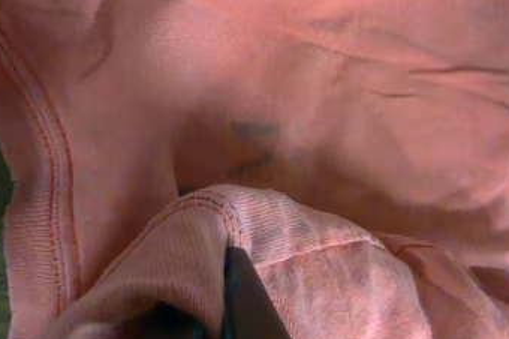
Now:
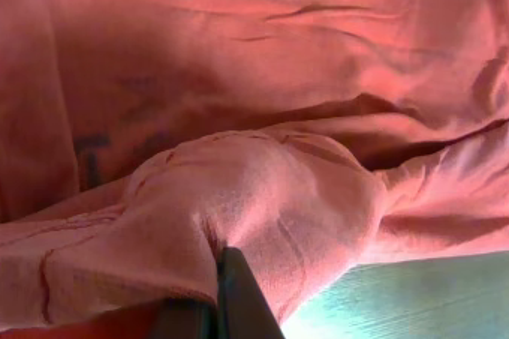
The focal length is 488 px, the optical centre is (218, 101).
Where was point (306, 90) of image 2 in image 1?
[445, 165]
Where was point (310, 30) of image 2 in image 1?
[460, 94]
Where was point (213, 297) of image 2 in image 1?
on the gripper
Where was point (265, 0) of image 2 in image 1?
[415, 51]
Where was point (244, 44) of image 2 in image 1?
[384, 100]
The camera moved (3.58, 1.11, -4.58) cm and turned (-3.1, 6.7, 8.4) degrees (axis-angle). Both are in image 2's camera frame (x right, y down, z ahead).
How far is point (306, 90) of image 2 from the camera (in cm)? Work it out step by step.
Same point in image 1: (445, 165)
Lens distortion: small
Without the rotation = (445, 165) rotated by (3.1, -6.7, -8.4) degrees = (383, 108)
Disparity in x = 383 - 306 = 77 px
Pixels from centre = 383 - 218 = 165 px
Depth = (focal length * move right - pixels from centre * move ahead) / disparity = (488 * 3.58 - 165 * (-4.58)) / 77 = (1747.04 - (-755.7)) / 77 = 2502.74 / 77 = 32.5 cm
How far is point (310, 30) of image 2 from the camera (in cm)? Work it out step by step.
Same point in image 1: (460, 94)
Lens distortion: small
Without the rotation = (460, 94) rotated by (3.1, -6.7, -8.4) degrees = (388, 39)
Disparity in x = 388 - 310 = 78 px
Pixels from centre = 388 - 218 = 170 px
Depth = (focal length * move right - pixels from centre * move ahead) / disparity = (488 * 3.58 - 170 * (-4.58)) / 78 = (1747.04 - (-778.6)) / 78 = 2525.64 / 78 = 32.4 cm
